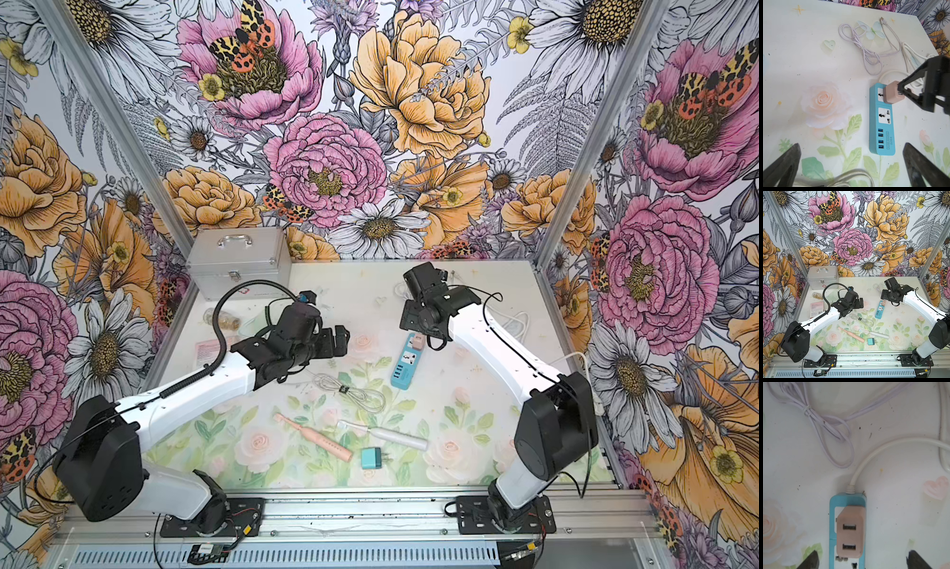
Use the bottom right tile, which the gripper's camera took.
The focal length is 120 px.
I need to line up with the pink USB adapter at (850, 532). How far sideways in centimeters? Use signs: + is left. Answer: 1.3
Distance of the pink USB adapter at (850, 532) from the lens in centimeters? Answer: 11.7
